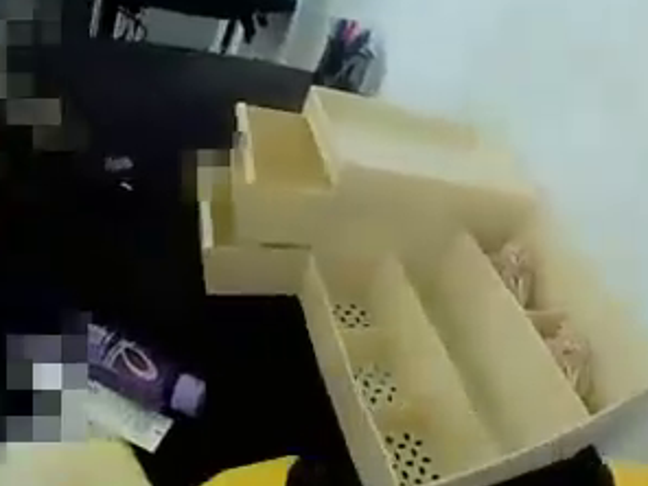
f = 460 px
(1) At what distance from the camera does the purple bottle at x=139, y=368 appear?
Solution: about 29 cm
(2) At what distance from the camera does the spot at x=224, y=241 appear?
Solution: about 37 cm
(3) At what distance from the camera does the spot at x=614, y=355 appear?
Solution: about 31 cm
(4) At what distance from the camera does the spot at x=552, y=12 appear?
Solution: about 44 cm
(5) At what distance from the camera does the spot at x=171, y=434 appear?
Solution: about 29 cm
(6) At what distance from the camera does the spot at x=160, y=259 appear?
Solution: about 41 cm
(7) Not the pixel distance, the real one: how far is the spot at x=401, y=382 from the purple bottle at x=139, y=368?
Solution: about 21 cm
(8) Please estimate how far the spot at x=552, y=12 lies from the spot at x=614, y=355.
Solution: about 39 cm
